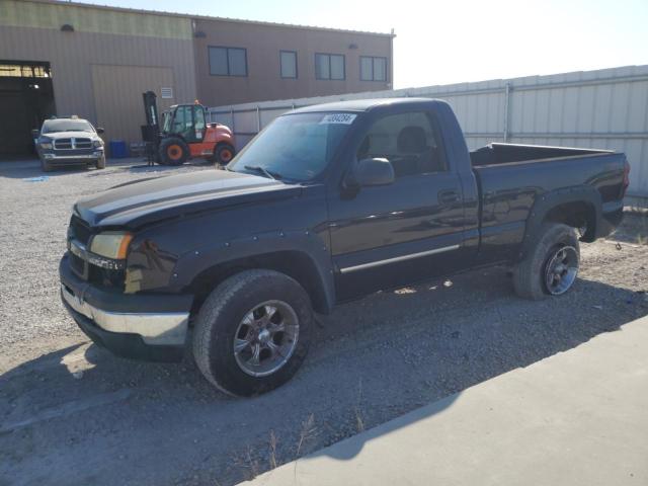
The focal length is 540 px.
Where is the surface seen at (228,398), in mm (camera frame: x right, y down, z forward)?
(-653, 1061, 3721)

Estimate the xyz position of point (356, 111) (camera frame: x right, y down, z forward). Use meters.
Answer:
(0.26, -1.03, 4.29)

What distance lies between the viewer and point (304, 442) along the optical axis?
3.17 m

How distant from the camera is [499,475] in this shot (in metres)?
2.72

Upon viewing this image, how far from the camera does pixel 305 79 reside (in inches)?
1437

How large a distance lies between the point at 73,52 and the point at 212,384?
28765 millimetres

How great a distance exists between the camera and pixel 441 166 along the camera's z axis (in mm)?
4602

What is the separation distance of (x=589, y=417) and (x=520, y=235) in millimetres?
2214

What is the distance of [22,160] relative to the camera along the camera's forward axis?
29.1 metres

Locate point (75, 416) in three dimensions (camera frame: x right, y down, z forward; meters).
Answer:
(-1.60, 1.12, 3.52)

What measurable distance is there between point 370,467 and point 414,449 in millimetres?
296

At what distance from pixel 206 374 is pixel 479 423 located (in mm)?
1710

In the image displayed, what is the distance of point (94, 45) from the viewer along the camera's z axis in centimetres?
2802

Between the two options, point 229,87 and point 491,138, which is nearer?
point 491,138

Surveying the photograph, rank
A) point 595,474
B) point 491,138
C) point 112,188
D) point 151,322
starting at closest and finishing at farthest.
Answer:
point 595,474, point 151,322, point 112,188, point 491,138

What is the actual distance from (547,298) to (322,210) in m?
2.94

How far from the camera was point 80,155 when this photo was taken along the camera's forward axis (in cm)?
2030

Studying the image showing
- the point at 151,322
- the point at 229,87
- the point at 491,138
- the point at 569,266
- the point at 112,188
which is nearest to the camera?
the point at 151,322

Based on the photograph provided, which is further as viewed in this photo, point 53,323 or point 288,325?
point 53,323

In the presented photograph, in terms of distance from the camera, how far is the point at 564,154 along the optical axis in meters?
6.12

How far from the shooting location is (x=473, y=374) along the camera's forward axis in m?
3.99

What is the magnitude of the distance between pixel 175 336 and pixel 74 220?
143cm

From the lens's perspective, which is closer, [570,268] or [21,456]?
[21,456]
